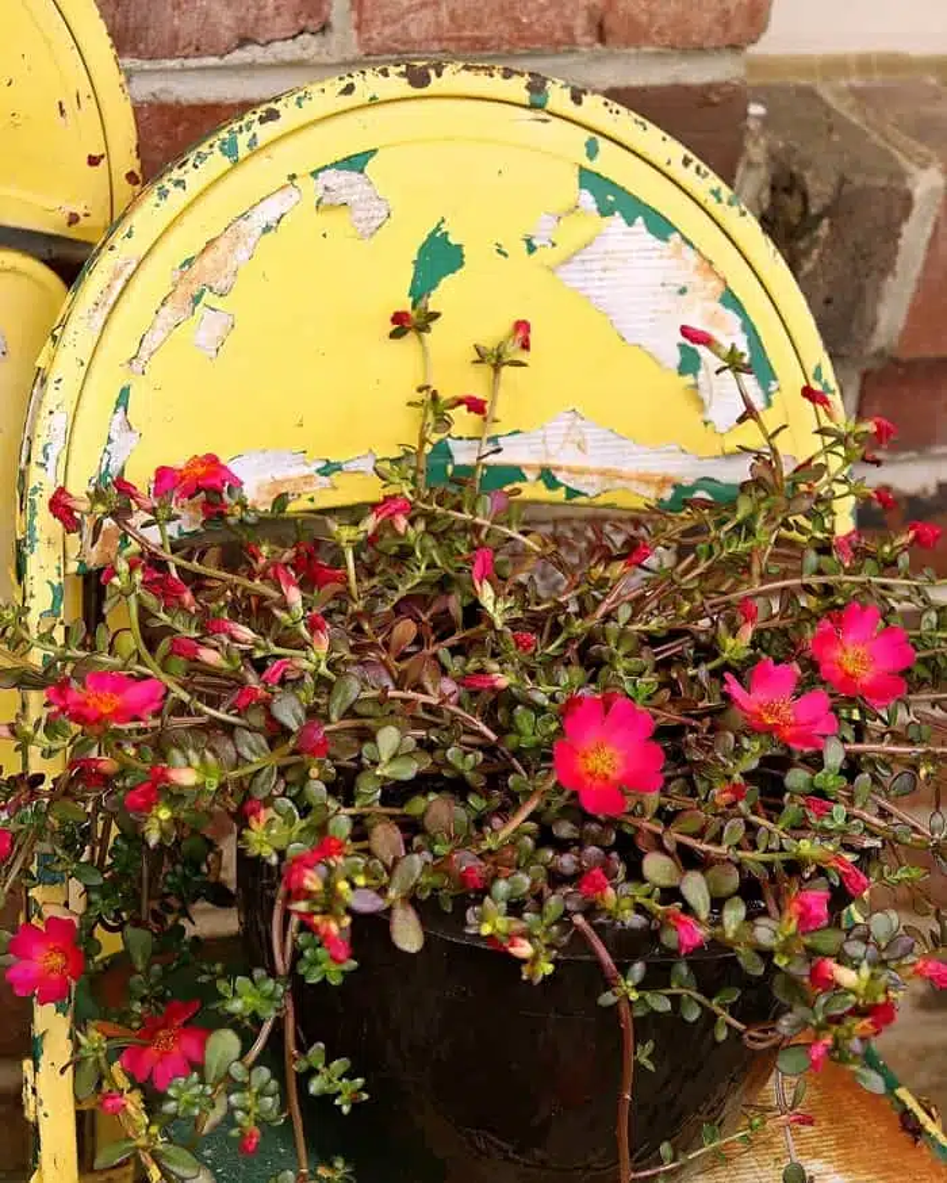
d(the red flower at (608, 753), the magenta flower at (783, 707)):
7 cm.
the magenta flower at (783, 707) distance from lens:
68 cm.
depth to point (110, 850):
76 cm.
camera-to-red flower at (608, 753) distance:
65 cm.
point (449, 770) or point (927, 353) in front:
Point (449, 770).
